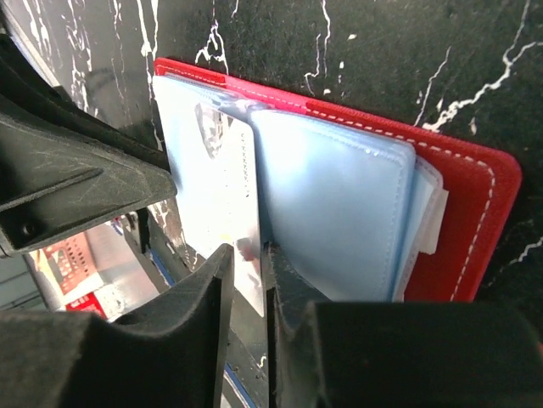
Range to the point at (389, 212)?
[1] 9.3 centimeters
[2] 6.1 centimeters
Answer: 1
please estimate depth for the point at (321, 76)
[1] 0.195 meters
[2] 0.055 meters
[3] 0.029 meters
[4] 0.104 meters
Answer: 4
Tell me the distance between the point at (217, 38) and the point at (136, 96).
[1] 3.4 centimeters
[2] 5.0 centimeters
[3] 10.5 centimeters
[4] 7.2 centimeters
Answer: 3
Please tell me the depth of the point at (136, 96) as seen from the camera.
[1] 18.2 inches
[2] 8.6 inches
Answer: 2
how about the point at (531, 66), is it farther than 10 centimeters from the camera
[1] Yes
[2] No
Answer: 2
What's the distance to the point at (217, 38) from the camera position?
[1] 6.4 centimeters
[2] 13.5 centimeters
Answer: 2
